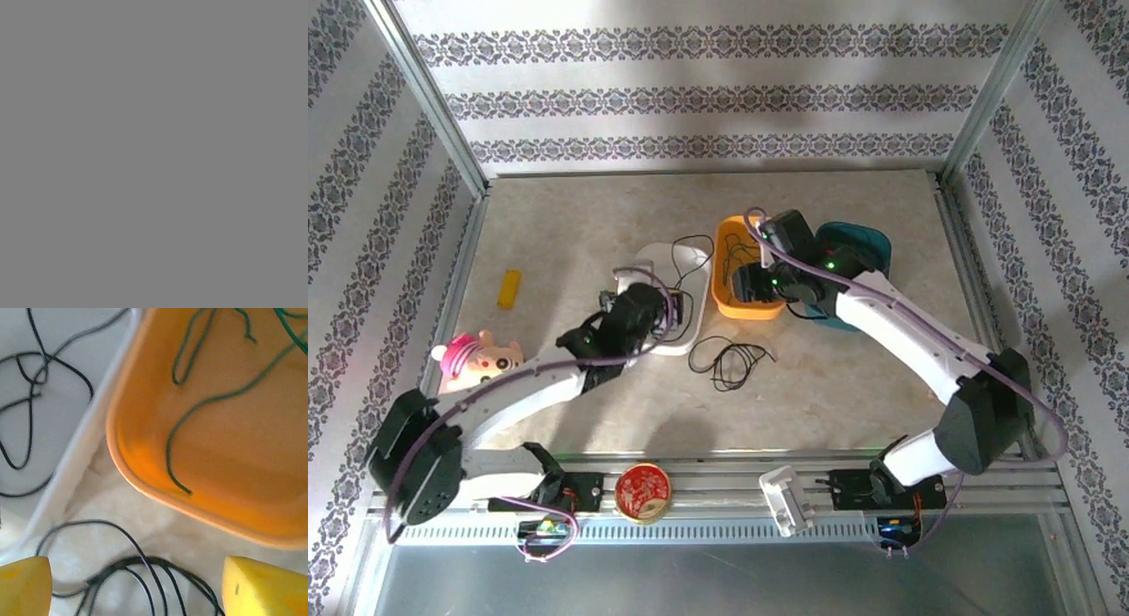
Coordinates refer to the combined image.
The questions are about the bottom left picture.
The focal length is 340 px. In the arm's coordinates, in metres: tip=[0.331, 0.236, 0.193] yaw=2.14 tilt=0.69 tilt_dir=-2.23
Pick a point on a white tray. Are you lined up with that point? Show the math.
White tray: pixel (79, 462)
Where the gripper would land if it went straight down: (197, 533)
Gap right in the picture ≈ -0.081 m
Gap up in the picture ≈ 0.055 m
Picture right, in the arm's axes = (cos(yaw), sin(yaw)) = (cos(2.14), sin(2.14)) = (-0.539, 0.842)
Picture up, in the arm's axes = (-sin(yaw), cos(yaw)) = (-0.842, -0.539)
Move = gap right × picture right + gap up × picture up = -0.081 × (-0.539, 0.842) + 0.055 × (-0.842, -0.539) = (-0.003, -0.098) m
New position = tip + move = (0.331, 0.236) + (-0.003, -0.098) = (0.328, 0.138) m
Distance to move = √((-0.003)² + (-0.098)²) = 0.098 m
Lined up (within 0.02 m)? 0.098 ≥ 0.02, so no
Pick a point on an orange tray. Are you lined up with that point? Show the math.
Orange tray: pixel (263, 485)
Where the gripper would land if it went straight down: (197, 533)
Gap right in the picture ≈ 0.051 m
Gap up in the picture ≈ 0.035 m
Picture right, in the arm's axes = (cos(yaw), sin(yaw)) = (cos(2.14), sin(2.14)) = (-0.539, 0.842)
Picture up, in the arm's axes = (-sin(yaw), cos(yaw)) = (-0.842, -0.539)
Move = gap right × picture right + gap up × picture up = 0.051 × (-0.539, 0.842) + 0.035 × (-0.842, -0.539) = (-0.057, 0.024) m
New position = tip + move = (0.331, 0.236) + (-0.057, 0.024) = (0.274, 0.260) m
Distance to move = √((-0.057)² + 0.024²) = 0.062 m
Lined up (within 0.02 m)? 0.062 ≥ 0.02, so no
